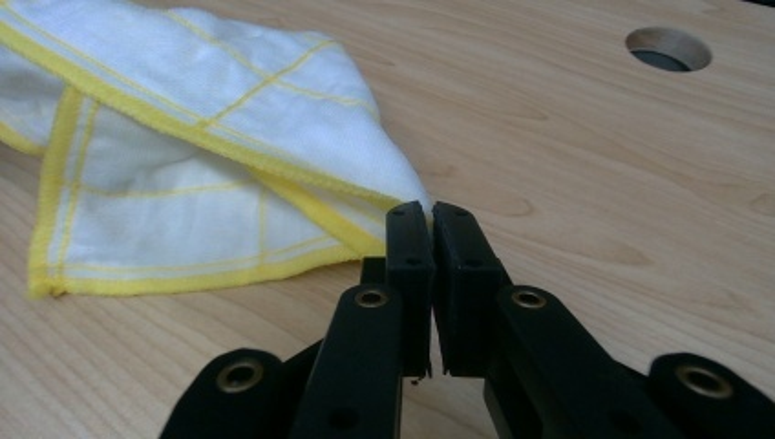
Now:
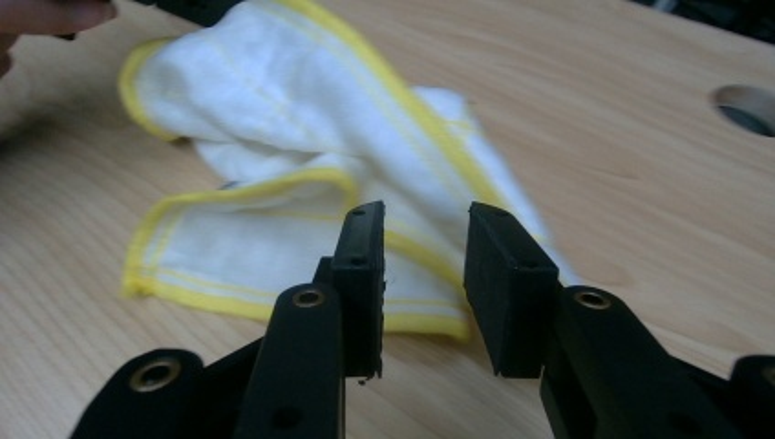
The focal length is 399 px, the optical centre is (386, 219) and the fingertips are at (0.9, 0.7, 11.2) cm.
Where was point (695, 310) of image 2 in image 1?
[595, 231]
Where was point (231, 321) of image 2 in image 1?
[150, 301]
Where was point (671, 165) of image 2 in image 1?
[583, 105]
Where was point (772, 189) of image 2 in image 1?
[678, 119]
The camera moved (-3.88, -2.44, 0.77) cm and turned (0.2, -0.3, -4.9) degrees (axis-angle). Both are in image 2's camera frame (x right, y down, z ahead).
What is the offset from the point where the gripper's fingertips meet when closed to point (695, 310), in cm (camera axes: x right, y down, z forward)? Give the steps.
In image 1: (595, 231)
Lens distortion: small
Corrected for the turn = (595, 231) rotated by (-0.2, 0.3, 4.9) degrees = (596, 250)
Shift in x = 596 - 695 = -99 px
Pixels from centre = 596 - 386 = 210 px
Depth = (focal length * move right - pixels from centre * move ahead) / shift = (399 * (-3.88) - 210 * 0.77) / (-99) = (-1548.12 - 161.7) / (-99) = -1709.82 / (-99) = 17.3 cm
Right of the camera = (x - centre x) * depth / focal length = (695 - 386) * 17.3 / 399 = 13.4 cm
Down from the camera = (y - centre y) * depth / focal length = (310 - 219) * 17.3 / 399 = 3.9 cm
Offset = (right, down, depth) - fingertips = (13.4, 3.9, 17.3) - (0.9, 0.7, 11.2) = (12.5, 3.2, 6.1) cm
Is that point where the fingertips would close? no
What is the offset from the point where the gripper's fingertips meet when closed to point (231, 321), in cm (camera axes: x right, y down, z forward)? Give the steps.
In image 1: (150, 301)
Lens distortion: small
Corrected for the turn = (150, 301) rotated by (-0.2, 0.3, 4.9) degrees = (146, 282)
Shift in x = 146 - 231 = -85 px
Pixels from centre = 146 - 386 = -240 px
Depth = (focal length * move right - pixels from centre * move ahead) / shift = (399 * (-3.88) - (-240) * 0.77) / (-85) = (-1548.12 - (-184.8)) / (-85) = -1363.32 / (-85) = 16.0 cm
Right of the camera = (x - centre x) * depth / focal length = (231 - 386) * 16.0 / 399 = -6.2 cm
Down from the camera = (y - centre y) * depth / focal length = (321 - 219) * 16.0 / 399 = 4.1 cm
Offset = (right, down, depth) - fingertips = (-6.2, 4.1, 16.0) - (0.9, 0.7, 11.2) = (-7.1, 3.4, 4.8) cm
Is that point where the fingertips would close? no
